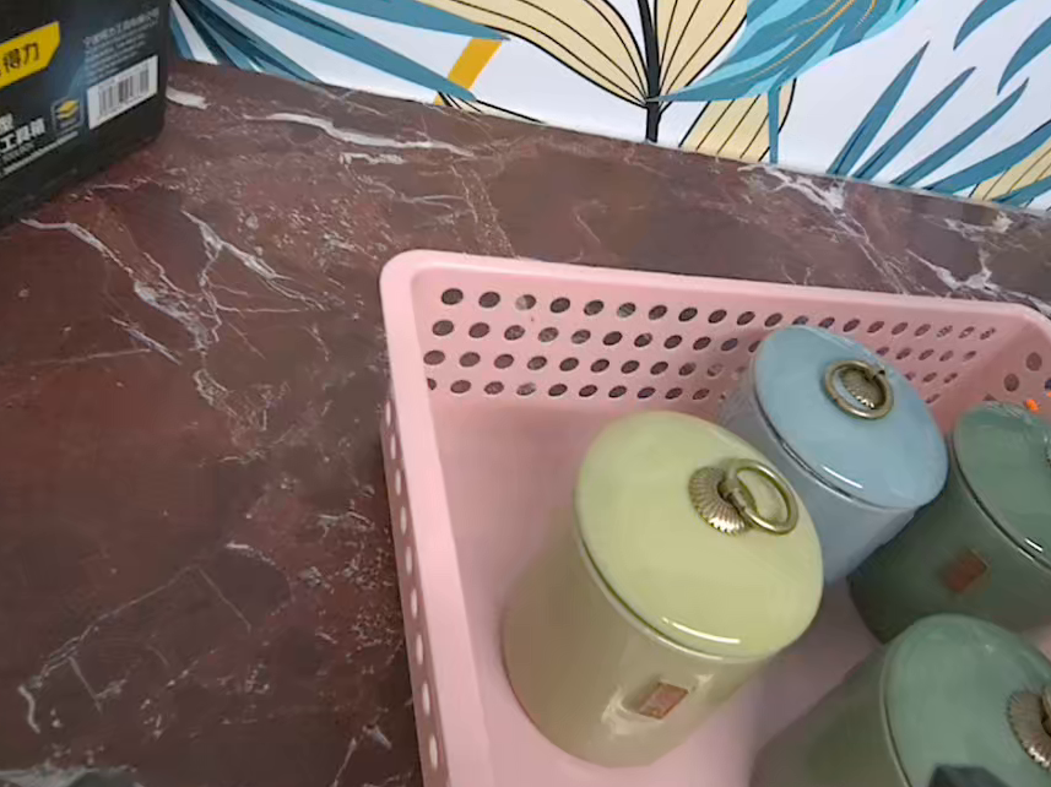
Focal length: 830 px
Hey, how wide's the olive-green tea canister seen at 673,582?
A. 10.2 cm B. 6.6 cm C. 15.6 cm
B
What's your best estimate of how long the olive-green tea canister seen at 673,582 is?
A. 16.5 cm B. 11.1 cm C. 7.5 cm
B
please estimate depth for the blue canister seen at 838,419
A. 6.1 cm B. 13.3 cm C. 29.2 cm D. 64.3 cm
C
